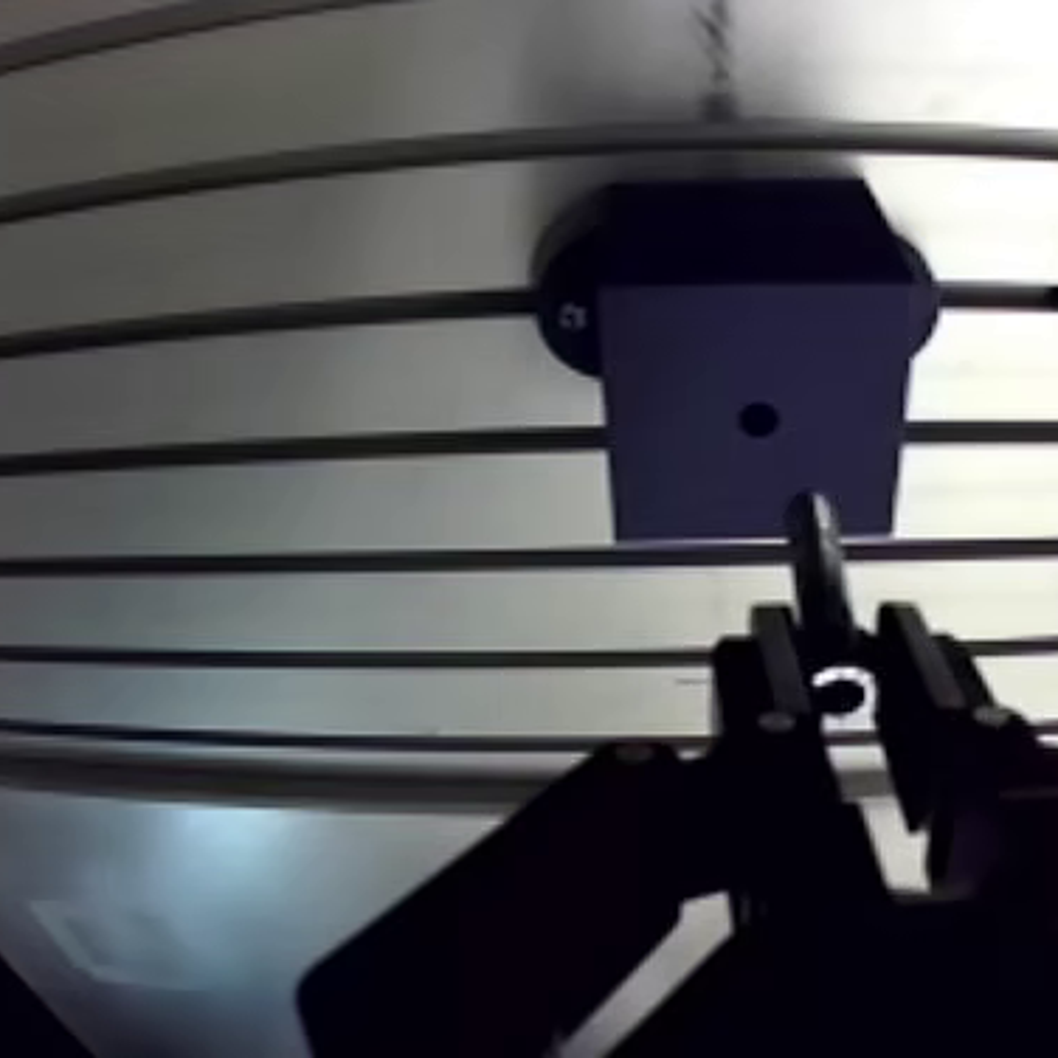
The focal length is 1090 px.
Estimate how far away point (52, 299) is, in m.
0.316
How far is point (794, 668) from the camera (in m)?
0.153
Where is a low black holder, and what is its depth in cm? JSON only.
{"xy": [733, 291], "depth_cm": 24.2}
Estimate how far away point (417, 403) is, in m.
0.342
